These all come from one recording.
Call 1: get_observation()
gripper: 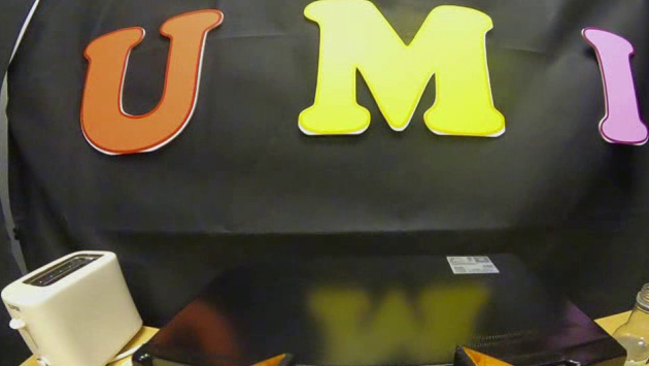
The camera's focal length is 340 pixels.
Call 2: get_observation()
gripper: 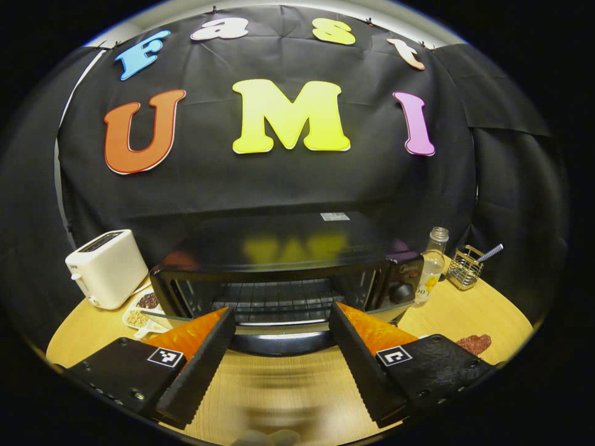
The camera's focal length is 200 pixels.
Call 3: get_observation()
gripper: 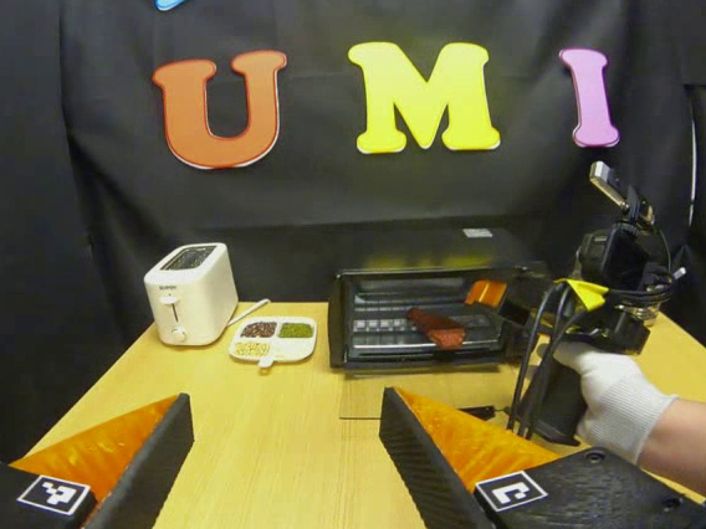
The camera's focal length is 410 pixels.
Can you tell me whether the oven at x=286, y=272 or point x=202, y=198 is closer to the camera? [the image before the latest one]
oven at x=286, y=272
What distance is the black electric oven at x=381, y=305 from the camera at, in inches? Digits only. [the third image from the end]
8.3
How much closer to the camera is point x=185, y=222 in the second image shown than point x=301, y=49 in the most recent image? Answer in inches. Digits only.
10.7
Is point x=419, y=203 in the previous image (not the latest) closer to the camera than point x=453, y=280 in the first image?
No.
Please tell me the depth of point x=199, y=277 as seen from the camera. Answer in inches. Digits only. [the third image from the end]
20.1
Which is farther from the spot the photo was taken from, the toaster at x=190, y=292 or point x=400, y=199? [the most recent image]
point x=400, y=199
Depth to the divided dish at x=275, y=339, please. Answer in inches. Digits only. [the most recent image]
27.5
